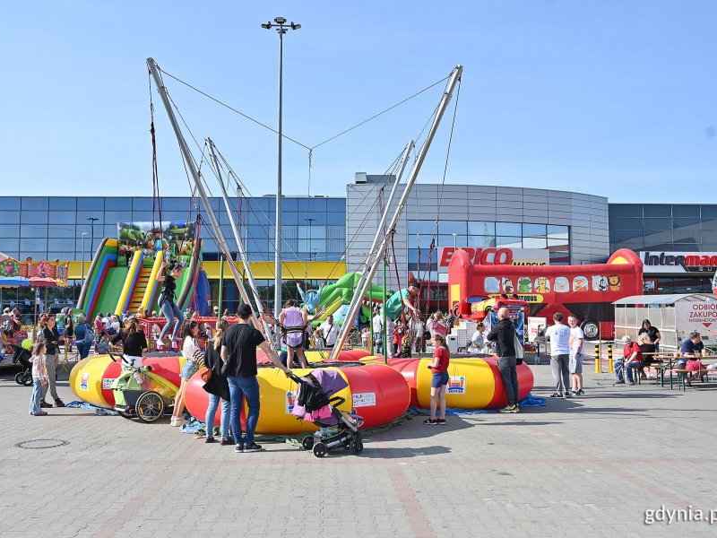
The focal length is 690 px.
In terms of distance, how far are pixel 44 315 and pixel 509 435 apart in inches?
340

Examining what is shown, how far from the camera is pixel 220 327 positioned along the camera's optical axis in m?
9.19

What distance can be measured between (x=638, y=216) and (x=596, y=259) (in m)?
6.50

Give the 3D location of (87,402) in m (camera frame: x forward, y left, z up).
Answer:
(12.38, 4.92, -2.41)

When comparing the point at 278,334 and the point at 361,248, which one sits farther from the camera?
the point at 361,248

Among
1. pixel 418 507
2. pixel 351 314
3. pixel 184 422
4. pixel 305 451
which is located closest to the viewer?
pixel 418 507

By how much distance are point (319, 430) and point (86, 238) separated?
46543 mm

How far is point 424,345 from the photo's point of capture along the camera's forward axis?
1554cm

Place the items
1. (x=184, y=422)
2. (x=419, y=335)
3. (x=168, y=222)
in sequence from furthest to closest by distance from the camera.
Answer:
(x=168, y=222), (x=419, y=335), (x=184, y=422)

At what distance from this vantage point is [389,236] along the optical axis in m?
12.7

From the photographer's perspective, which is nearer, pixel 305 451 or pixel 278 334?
pixel 305 451

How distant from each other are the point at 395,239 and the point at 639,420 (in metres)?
35.0

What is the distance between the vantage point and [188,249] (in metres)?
34.8

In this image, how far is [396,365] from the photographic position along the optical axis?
12092 mm

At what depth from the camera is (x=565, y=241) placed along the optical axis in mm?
50817

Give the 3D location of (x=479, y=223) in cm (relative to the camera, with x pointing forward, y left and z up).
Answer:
(4838, -845, 317)

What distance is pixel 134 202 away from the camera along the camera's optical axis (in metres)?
51.2

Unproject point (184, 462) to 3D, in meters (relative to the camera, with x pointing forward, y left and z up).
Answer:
(7.97, 2.03, -2.25)

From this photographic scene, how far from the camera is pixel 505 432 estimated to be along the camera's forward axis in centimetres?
984

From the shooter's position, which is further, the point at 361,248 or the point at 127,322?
the point at 361,248

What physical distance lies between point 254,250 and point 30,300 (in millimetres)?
17691

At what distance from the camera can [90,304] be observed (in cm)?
3080

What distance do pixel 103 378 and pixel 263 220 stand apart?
126 ft
